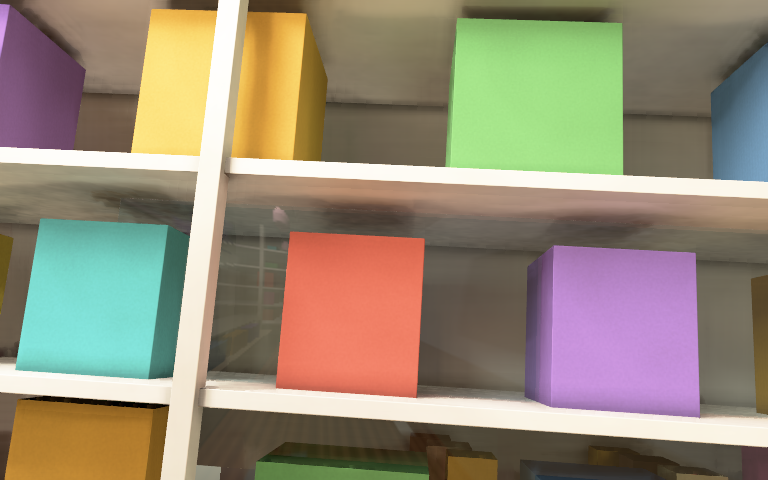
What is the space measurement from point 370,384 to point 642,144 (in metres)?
1.066

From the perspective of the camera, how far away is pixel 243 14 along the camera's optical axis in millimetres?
1155

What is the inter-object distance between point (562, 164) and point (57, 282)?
991mm

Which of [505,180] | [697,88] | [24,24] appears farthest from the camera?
[697,88]

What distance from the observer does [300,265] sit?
1177 mm

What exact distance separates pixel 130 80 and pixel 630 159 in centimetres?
139.1

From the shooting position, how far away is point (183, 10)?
4.117 feet

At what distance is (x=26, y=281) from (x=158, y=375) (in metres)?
0.777

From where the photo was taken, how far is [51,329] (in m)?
1.180

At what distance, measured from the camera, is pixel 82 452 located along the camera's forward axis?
116.5 cm

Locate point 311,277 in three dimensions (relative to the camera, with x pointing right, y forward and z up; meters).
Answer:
(-0.137, 1.172, -0.071)

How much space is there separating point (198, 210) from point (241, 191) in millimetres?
164

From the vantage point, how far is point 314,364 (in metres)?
1.142

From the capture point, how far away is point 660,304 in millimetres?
1129

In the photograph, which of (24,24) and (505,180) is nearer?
(505,180)

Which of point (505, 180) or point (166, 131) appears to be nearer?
point (505, 180)

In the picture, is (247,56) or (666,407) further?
(247,56)

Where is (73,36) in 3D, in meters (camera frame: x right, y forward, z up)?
(-0.740, 1.475, 0.485)

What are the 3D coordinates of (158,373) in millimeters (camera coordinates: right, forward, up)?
(-436, 1197, -258)

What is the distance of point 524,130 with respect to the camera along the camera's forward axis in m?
1.171

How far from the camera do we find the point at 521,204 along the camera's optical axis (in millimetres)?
1175

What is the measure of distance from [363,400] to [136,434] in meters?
0.472

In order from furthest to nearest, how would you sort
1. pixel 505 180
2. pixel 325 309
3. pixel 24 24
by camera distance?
pixel 24 24, pixel 325 309, pixel 505 180
